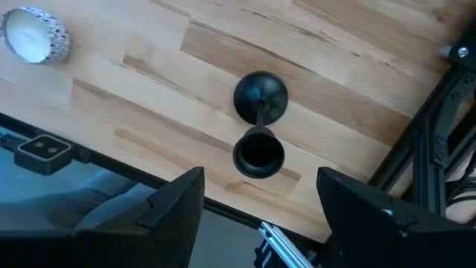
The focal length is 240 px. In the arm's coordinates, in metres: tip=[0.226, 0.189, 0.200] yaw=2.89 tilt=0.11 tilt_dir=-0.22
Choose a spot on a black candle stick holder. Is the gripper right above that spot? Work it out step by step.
Black candle stick holder: at (260, 97)
Spot straight below the gripper: (267, 137)
Gap right in the image ≈ -0.011 m
Gap up in the image ≈ -0.006 m, after correcting for the viewing angle (in raw pixels, the point is above the landing spot)
Image right, in the arm's axes = (cos(yaw), sin(yaw)) = (cos(2.89), sin(2.89)) = (-0.969, 0.249)
Image up, in the arm's axes = (-sin(yaw), cos(yaw)) = (-0.249, -0.969)
Move = gap right × image right + gap up × image up = -0.011 × (-0.969, 0.249) + (-0.006) × (-0.249, -0.969) = (0.012, 0.003) m
Goal = tip + move = (0.226, 0.189) + (0.012, 0.003) = (0.238, 0.192) m
Distance to move = √(0.012² + 0.003²) = 0.012 m
Lined up (within 0.02 m)? 0.012 < 0.02, so yes
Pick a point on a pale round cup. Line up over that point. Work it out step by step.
Pale round cup: at (33, 30)
Spot straight below the gripper: (267, 137)
Gap right in the image ≈ -0.271 m
Gap up in the image ≈ 0.070 m
Image right, in the arm's axes = (cos(yaw), sin(yaw)) = (cos(2.89), sin(2.89)) = (-0.969, 0.249)
Image up, in the arm's axes = (-sin(yaw), cos(yaw)) = (-0.249, -0.969)
Move = gap right × image right + gap up × image up = -0.271 × (-0.969, 0.249) + 0.070 × (-0.249, -0.969) = (0.245, -0.135) m
Goal = tip + move = (0.226, 0.189) + (0.245, -0.135) = (0.471, 0.054) m
Distance to move = √(0.245² + (-0.135)²) = 0.280 m
Lined up before moving (within 0.02 m)? 0.280 ≥ 0.02, so no
